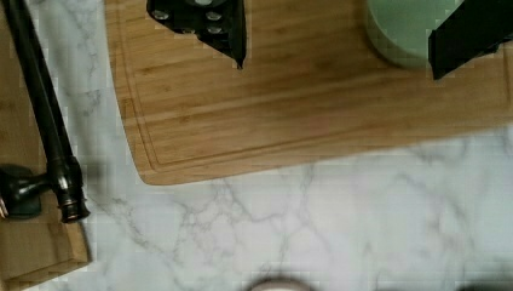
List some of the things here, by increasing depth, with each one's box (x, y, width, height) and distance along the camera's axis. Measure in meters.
dark bronze faucet: [0, 0, 90, 223]; 0.324 m
wooden cutting board: [0, 6, 88, 285]; 0.335 m
round white cup: [365, 0, 98, 68]; 0.383 m
wooden cutting board: [105, 0, 408, 184]; 0.392 m

